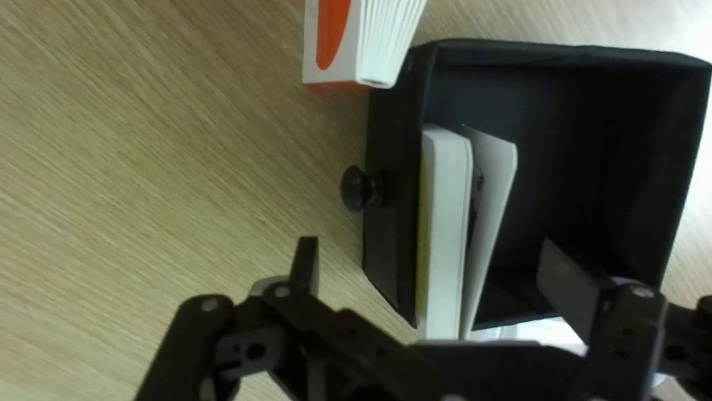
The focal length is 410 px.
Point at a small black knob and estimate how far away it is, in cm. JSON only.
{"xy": [362, 184], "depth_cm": 20.0}
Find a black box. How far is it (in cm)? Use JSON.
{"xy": [597, 107], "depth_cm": 27.2}
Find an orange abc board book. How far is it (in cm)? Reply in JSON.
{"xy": [359, 31], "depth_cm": 12.3}
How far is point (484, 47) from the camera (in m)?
0.17
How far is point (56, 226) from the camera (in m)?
0.20
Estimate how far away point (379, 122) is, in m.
0.21
